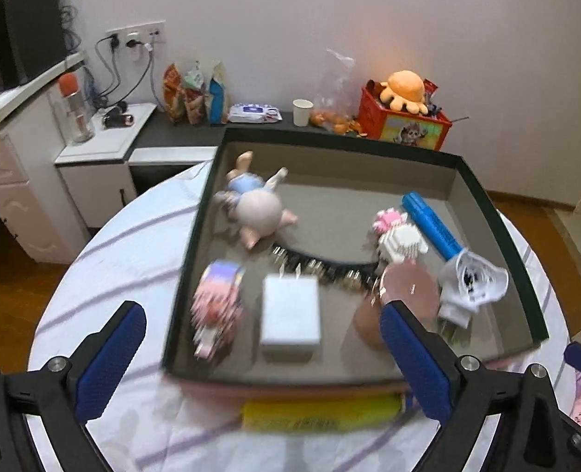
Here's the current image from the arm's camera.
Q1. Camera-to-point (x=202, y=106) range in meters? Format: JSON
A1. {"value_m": 0.924}

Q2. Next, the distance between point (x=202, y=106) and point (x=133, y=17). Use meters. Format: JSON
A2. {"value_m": 0.478}

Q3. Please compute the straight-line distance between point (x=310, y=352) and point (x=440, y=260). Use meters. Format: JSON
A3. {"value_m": 0.164}

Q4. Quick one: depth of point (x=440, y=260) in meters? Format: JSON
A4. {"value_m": 0.261}

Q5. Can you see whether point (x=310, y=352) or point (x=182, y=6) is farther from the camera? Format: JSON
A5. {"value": "point (x=182, y=6)"}

